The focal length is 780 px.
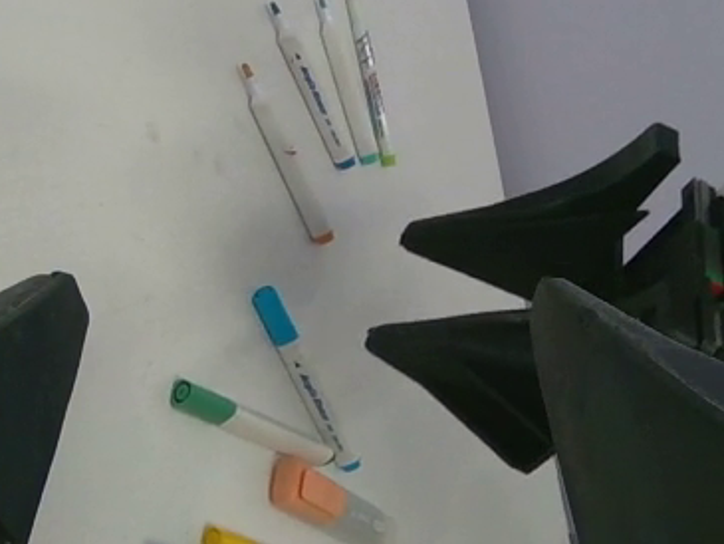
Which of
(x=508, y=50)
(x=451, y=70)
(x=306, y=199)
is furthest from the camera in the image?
(x=508, y=50)

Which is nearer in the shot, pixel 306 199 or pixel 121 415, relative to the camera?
pixel 121 415

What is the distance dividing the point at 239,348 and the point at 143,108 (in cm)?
12.1

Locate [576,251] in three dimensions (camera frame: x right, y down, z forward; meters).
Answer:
(0.090, -0.009, 0.331)

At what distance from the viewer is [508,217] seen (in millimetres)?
329

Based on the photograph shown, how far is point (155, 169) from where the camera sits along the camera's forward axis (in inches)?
13.10

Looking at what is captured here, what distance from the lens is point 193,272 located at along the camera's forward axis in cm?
34.9

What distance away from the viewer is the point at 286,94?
0.44m

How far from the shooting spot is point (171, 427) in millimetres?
325

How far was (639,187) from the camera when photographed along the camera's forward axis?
306 millimetres

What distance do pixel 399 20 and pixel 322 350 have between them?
0.30 meters

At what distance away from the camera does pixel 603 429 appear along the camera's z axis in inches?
4.54

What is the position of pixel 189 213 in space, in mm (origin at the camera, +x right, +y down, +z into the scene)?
(-79, -27, 350)

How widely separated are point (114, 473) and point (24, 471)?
0.591ft

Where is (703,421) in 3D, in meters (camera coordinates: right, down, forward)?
(0.036, 0.016, 0.085)

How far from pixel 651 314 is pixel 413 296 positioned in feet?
1.01

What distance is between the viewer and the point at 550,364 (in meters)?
0.14

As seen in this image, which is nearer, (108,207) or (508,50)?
(108,207)

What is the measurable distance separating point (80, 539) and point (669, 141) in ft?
0.86

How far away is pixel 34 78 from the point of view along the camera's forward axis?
27.9cm

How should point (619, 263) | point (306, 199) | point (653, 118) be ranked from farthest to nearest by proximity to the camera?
1. point (653, 118)
2. point (306, 199)
3. point (619, 263)

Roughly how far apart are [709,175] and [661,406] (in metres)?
0.73

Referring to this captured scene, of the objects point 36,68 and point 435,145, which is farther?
point 435,145
